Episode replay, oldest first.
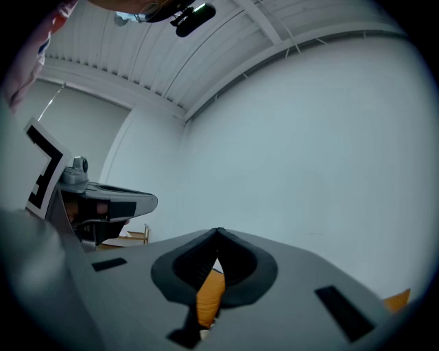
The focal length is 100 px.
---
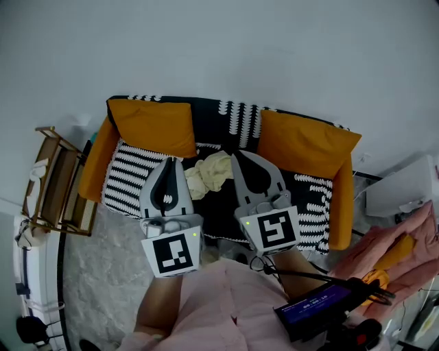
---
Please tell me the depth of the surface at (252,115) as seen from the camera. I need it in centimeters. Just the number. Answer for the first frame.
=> 82
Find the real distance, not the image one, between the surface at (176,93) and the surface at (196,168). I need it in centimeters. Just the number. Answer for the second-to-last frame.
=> 144
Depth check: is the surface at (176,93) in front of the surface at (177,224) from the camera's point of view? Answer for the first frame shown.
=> No
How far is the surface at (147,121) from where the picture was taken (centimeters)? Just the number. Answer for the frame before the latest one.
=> 136
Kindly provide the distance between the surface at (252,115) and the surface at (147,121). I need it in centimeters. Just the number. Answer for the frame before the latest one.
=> 158
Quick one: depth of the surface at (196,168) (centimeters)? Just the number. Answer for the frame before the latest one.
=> 120
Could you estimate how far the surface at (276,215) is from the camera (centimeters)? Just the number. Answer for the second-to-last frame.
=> 51
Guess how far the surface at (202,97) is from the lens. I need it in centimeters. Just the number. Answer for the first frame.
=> 134
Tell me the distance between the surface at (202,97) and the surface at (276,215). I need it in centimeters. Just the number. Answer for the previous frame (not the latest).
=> 173
